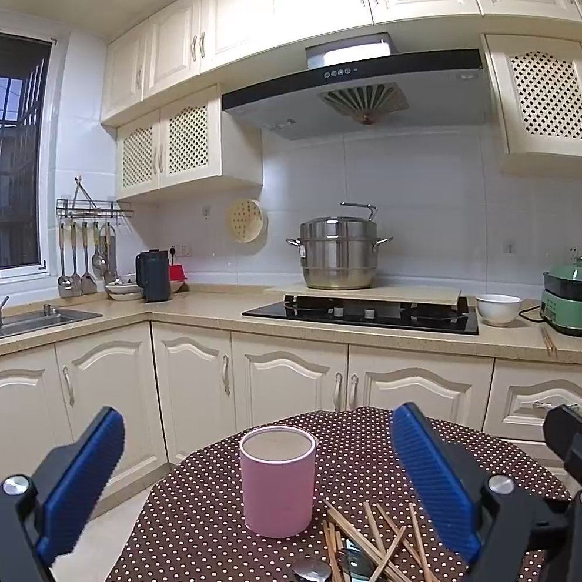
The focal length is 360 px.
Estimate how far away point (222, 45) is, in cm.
118.0
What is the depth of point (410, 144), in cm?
127.4
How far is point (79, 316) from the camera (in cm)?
131.7
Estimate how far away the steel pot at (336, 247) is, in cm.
126.0
